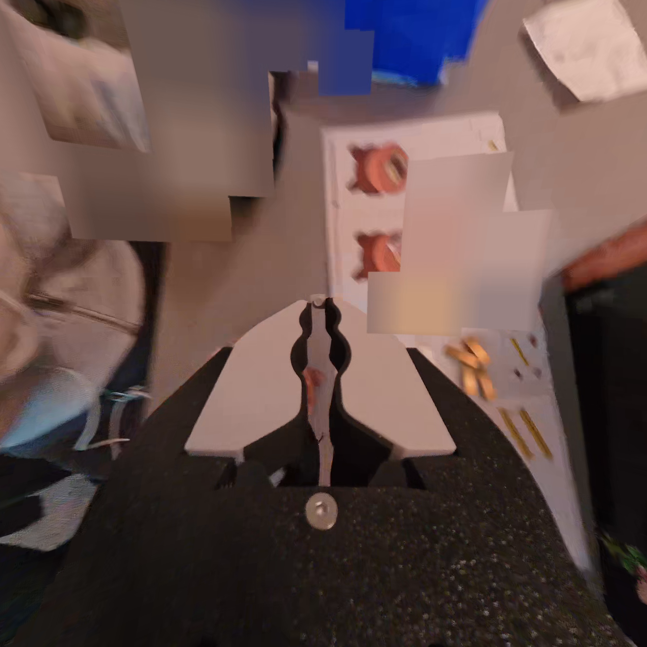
> How far away from the viewer does pixel [368, 500] sit?
5.1 centimetres
> At what distance from the camera does pixel [579, 337] appear?
22.0 centimetres
> What depth does the camera see pixel [75, 415] at?
29.8 centimetres
> Is pixel [580, 8] farther from the camera than pixel [592, 267], or is it the other way around?
pixel [580, 8]
